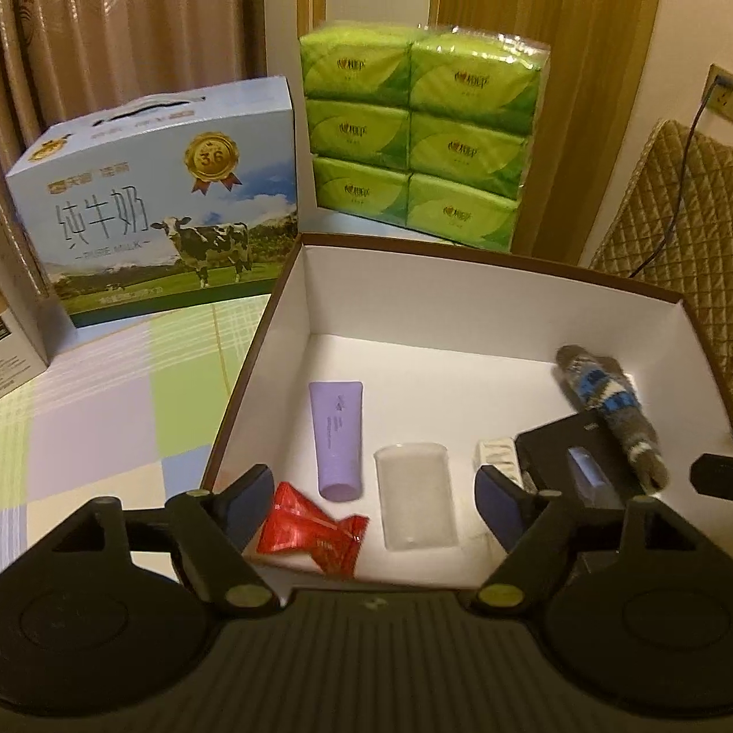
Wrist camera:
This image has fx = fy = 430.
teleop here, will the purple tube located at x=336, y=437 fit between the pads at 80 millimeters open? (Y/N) Y
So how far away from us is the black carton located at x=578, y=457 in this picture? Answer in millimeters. Approx. 289 millimeters
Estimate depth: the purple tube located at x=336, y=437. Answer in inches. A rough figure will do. Approx. 13 inches
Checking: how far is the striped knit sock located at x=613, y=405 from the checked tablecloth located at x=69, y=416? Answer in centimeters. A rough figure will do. Approx. 48 centimeters
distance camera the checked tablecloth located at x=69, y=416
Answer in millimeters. Approx. 335 millimeters
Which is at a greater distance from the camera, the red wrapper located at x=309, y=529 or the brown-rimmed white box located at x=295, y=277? The brown-rimmed white box
